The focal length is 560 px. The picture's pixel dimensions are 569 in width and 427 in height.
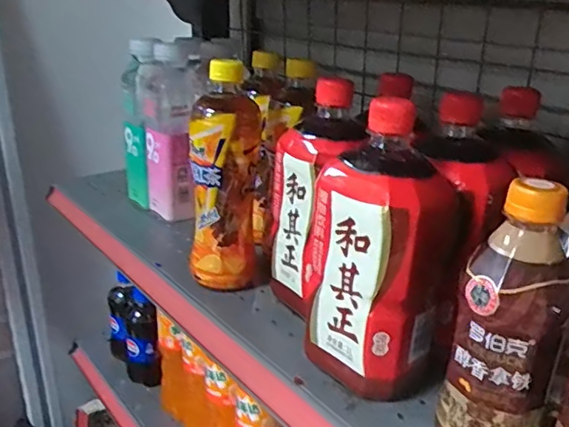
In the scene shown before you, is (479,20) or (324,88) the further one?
(479,20)

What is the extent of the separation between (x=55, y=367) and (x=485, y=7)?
1027mm

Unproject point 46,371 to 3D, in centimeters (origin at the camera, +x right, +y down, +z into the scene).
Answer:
(-48.2, 32.1, 112.6)

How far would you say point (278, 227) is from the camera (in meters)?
0.509

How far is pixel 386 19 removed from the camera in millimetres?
652

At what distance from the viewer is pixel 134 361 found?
818 millimetres

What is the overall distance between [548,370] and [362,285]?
0.405 feet

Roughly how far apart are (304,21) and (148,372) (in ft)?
1.808

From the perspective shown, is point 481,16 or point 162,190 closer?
point 481,16

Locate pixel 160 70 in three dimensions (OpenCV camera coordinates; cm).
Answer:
(-15.2, -17.5, 68.0)

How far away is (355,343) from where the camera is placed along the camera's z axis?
39.9cm

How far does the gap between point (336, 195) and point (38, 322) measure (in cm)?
97.4

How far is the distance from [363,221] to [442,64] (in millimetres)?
309

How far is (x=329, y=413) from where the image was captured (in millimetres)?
409

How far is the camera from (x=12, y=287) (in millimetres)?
1133

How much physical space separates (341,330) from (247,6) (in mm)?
663

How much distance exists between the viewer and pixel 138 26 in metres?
0.993

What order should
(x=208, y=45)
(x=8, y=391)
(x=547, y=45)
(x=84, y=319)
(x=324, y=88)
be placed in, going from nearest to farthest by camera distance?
(x=324, y=88), (x=547, y=45), (x=208, y=45), (x=8, y=391), (x=84, y=319)

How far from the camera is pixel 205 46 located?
709 mm

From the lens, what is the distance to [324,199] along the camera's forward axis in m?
0.392

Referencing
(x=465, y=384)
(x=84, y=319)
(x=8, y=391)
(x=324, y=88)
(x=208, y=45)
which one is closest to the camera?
(x=465, y=384)

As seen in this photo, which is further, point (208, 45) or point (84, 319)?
point (84, 319)

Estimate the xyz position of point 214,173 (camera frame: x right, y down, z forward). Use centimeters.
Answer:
(-6.4, -3.7, 50.8)
